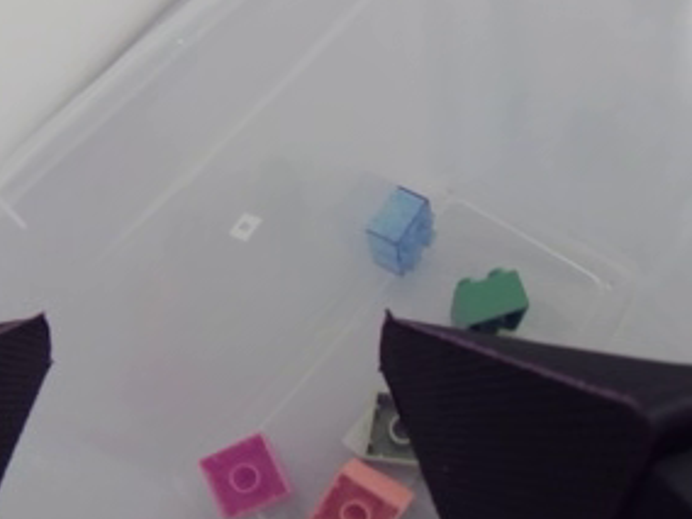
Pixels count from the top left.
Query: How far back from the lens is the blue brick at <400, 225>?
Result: 28.3 cm
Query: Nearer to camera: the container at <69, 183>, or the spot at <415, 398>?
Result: the spot at <415, 398>
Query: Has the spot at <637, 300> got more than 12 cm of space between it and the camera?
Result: yep
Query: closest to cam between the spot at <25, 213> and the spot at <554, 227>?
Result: the spot at <554, 227>
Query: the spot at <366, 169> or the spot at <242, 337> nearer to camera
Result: the spot at <242, 337>
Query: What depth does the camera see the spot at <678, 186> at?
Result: 29.5 cm
